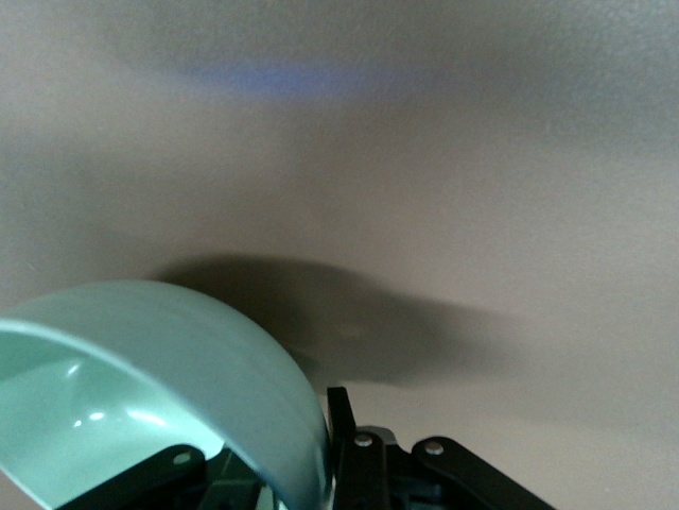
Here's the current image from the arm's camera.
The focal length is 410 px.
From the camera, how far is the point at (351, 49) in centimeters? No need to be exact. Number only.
9
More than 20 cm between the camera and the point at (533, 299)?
No
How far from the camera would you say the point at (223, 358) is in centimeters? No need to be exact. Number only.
10
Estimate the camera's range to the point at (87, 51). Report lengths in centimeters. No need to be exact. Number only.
11
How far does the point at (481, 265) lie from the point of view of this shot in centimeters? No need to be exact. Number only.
12
